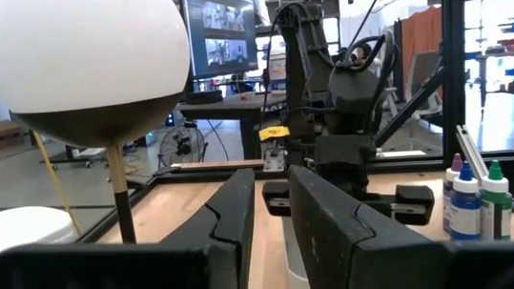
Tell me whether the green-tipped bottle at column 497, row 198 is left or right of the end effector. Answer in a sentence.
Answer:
In the photo, the green-tipped bottle at column 497, row 198 is found to the right of the gripper.
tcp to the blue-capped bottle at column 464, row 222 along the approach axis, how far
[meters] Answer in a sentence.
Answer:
Ignoring sideways offset, the blue-capped bottle at column 464, row 222 is ahead of the fingertips along the gripper's axis by 0.238 meters.
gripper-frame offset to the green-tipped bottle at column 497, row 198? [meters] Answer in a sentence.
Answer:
The fingertips will meet the green-tipped bottle at column 497, row 198 after a gripper-frame move of 0.324 meters to the right, 0.176 meters down and 0.244 meters forward.
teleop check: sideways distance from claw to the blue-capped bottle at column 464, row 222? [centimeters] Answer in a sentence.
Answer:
With respect to the gripper tips, the lateral displacement of the blue-capped bottle at column 464, row 222 is 28.6 centimeters to the right.
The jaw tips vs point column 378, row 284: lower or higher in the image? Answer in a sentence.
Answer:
In the image, the jaw tips appear higher than point column 378, row 284.
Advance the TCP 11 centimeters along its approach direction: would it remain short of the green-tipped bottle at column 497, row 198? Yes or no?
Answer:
Yes.
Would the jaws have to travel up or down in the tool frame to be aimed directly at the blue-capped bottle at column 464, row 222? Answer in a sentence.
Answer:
In gripper coordinates, pointing straight at the blue-capped bottle at column 464, row 222 requires the gripper to move down.
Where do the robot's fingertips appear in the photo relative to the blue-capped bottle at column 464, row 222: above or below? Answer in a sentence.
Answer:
The robot's fingertips appear above the blue-capped bottle at column 464, row 222 in the photo.
